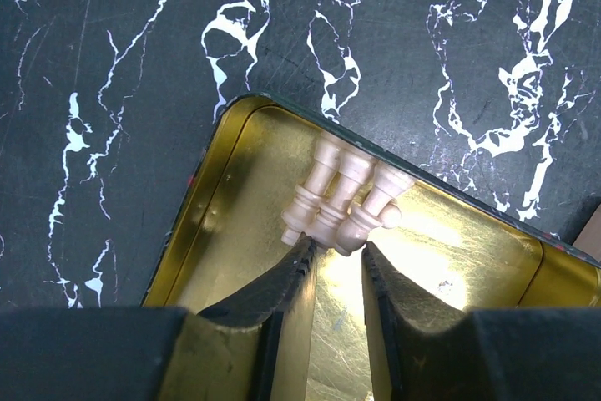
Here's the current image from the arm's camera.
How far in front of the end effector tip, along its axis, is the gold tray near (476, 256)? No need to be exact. Looks like 2 centimeters.
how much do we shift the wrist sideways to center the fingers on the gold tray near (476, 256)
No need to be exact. 7 centimeters right, more or less.
